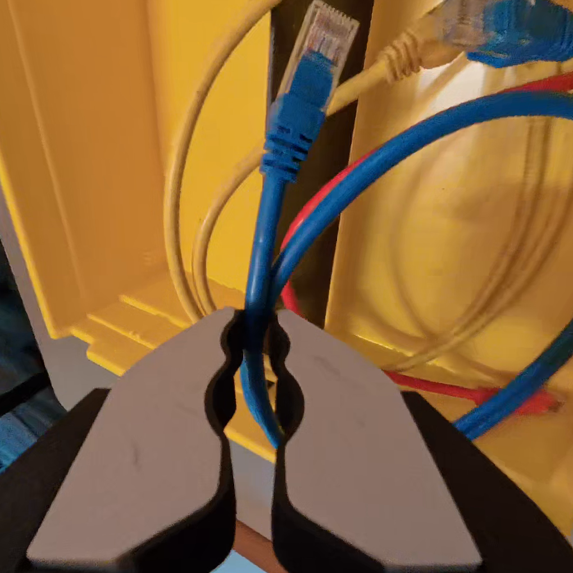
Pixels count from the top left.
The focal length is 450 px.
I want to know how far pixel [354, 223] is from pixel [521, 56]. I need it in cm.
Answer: Approx. 11.5 cm
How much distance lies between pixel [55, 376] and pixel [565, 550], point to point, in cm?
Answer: Approx. 60.4 cm
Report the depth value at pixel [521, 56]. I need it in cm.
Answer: Approx. 14.4 cm
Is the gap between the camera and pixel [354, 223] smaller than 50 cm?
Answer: Yes
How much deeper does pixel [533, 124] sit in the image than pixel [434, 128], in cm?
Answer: Approx. 6.6 cm
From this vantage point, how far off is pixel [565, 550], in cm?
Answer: Approx. 6.2 cm
